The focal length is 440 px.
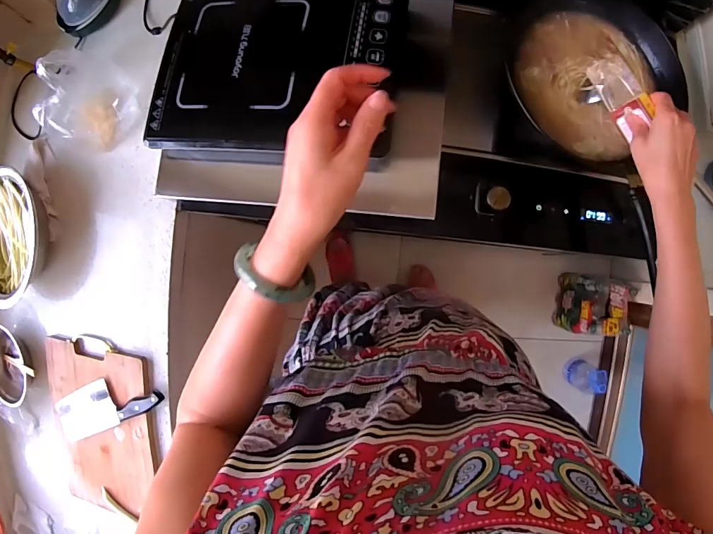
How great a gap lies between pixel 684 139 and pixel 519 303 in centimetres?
143.3

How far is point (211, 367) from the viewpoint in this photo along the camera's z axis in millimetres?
344

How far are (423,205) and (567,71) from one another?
32.2cm

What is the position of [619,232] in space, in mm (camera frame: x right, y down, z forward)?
(511, -67, 737)

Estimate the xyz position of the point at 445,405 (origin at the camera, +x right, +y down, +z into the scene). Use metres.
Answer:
(0.068, 0.111, 0.327)

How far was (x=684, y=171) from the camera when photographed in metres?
0.335

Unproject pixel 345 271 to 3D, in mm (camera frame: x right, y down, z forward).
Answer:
(-39, 16, 1466)

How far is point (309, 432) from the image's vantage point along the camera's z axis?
28.6cm

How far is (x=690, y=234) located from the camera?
0.337m

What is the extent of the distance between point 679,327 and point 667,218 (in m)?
0.110

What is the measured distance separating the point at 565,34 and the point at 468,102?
209 mm

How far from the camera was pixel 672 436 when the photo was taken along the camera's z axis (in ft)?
0.940

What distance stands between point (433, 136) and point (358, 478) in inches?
18.91

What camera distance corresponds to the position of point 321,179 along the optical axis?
0.295m

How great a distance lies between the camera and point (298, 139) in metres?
0.299

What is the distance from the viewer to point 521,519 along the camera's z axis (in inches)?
7.36

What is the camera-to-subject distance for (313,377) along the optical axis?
0.364 meters

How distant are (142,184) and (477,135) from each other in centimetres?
59.3
